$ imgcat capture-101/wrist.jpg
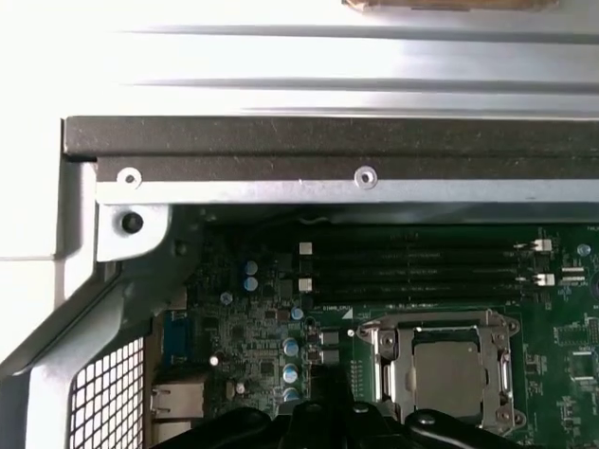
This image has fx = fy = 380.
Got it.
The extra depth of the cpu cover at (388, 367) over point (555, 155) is 13.4 centimetres.
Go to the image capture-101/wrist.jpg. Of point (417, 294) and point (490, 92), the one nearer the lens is point (417, 294).
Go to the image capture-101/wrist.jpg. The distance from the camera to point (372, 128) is 8.1 centimetres.
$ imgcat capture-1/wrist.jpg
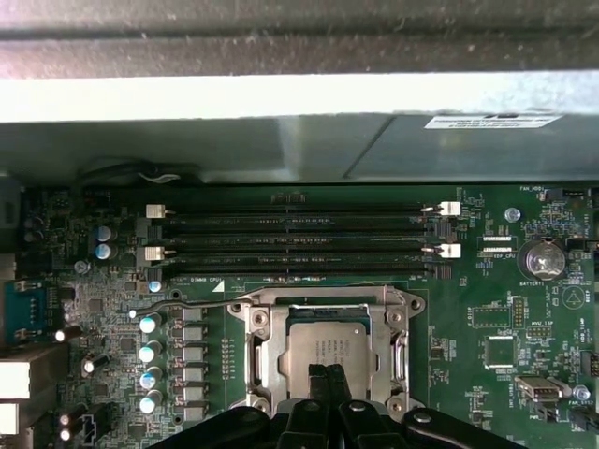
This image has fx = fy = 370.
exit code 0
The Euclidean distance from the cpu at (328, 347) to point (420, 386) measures 5.5 centimetres.
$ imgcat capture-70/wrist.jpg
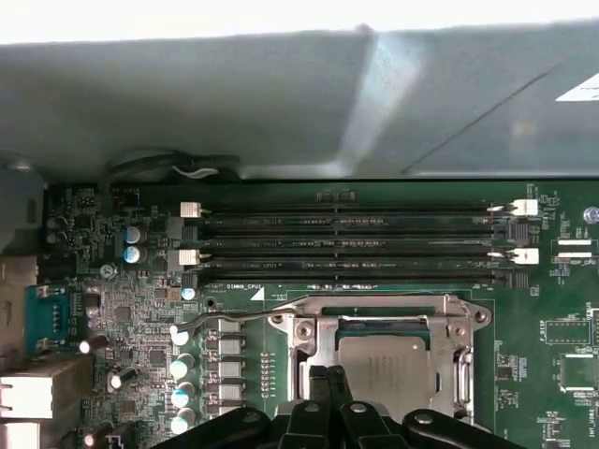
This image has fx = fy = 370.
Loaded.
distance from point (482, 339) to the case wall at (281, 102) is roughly 14.7 centimetres
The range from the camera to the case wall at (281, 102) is 8.7 centimetres.
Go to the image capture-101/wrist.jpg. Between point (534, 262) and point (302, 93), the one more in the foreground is point (534, 262).
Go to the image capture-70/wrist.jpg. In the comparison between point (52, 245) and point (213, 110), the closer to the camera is point (213, 110).
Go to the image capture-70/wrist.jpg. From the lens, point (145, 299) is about 17.7 centimetres away.
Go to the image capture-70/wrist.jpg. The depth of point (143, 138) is 11.8 centimetres.
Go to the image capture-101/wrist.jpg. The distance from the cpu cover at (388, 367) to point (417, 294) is 4.6 centimetres.
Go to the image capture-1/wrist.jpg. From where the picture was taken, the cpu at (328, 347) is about 18.6 centimetres away.
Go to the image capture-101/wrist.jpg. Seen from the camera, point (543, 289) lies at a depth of 23.2 centimetres.
